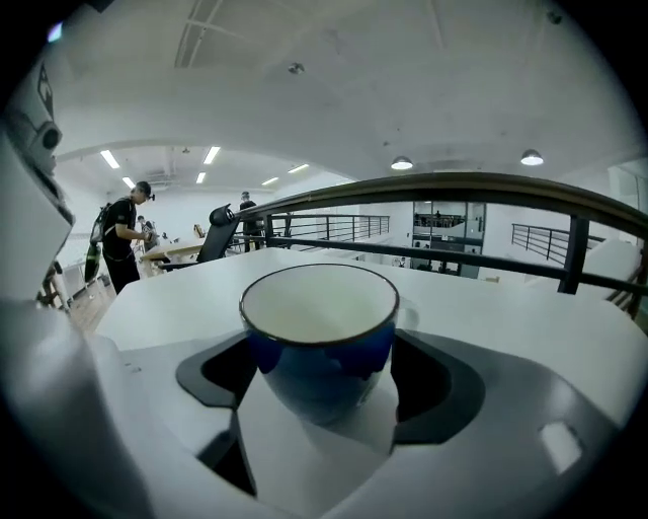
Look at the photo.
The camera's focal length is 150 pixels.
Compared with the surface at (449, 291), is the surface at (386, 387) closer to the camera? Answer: yes
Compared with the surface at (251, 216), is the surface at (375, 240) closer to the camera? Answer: no
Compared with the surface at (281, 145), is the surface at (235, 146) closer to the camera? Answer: yes
